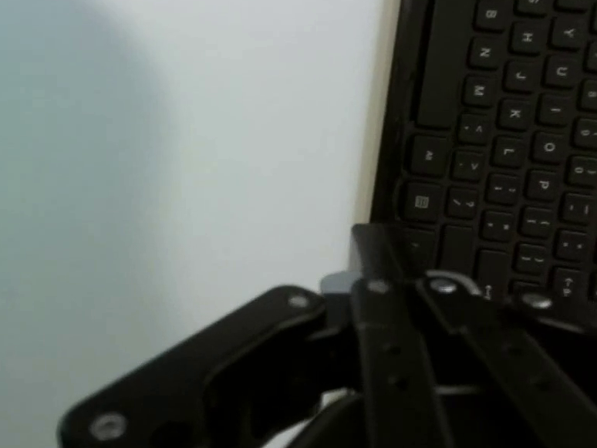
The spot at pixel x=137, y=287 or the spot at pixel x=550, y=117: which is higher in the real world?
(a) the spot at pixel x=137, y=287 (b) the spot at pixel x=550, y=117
(b) the spot at pixel x=550, y=117
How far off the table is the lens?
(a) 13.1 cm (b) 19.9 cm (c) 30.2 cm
(c) 30.2 cm
